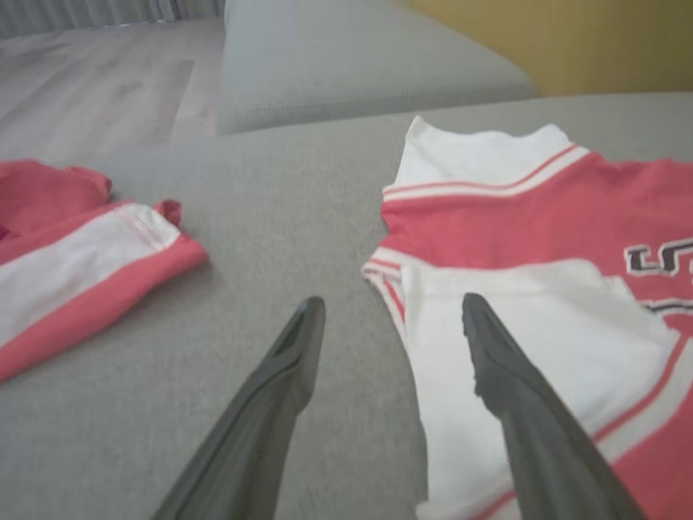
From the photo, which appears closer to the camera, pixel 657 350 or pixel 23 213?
pixel 657 350

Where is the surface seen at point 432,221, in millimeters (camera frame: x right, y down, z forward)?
(55, -25, 222)

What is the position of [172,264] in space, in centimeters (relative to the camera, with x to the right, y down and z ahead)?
(-8.9, 0.3, 19.3)

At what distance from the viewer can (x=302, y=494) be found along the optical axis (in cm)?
13.0

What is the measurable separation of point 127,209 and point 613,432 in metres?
0.265

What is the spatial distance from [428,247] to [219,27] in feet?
10.288

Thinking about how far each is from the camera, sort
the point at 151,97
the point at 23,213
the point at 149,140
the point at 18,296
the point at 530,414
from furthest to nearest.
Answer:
1. the point at 151,97
2. the point at 149,140
3. the point at 23,213
4. the point at 18,296
5. the point at 530,414

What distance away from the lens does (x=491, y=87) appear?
1.884 ft

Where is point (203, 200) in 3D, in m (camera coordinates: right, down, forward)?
(-0.103, -0.043, 0.271)

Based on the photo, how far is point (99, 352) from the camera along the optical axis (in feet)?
0.593

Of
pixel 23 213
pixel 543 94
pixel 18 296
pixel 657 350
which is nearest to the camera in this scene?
pixel 657 350

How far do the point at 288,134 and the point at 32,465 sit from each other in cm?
30.1

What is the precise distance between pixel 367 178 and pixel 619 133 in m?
0.250

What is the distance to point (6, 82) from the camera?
1.961m

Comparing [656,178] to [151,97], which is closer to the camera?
[656,178]

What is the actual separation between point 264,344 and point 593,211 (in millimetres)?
220

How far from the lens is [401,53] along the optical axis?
614mm

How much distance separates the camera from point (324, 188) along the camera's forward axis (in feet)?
0.877

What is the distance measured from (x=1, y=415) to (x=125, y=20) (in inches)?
149.84

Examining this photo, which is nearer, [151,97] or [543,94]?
[543,94]

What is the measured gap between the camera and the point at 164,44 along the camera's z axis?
7.748ft

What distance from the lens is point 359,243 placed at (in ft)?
0.716

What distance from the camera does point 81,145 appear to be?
1293mm
